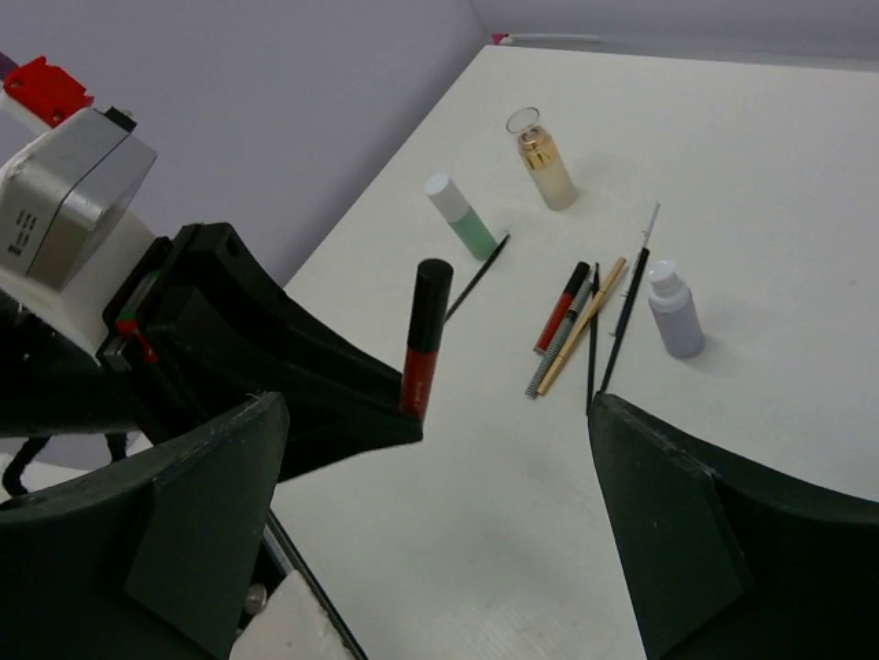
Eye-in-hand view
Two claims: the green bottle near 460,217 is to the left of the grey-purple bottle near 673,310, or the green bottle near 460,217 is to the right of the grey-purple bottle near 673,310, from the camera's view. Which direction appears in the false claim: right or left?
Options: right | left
right

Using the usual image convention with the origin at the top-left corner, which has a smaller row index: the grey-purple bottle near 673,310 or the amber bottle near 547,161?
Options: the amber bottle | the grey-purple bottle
the amber bottle

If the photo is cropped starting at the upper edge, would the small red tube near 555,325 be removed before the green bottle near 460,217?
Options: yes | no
no

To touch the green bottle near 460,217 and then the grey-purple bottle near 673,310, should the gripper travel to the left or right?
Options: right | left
right

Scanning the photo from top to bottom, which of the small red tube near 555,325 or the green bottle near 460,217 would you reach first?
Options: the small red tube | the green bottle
the green bottle

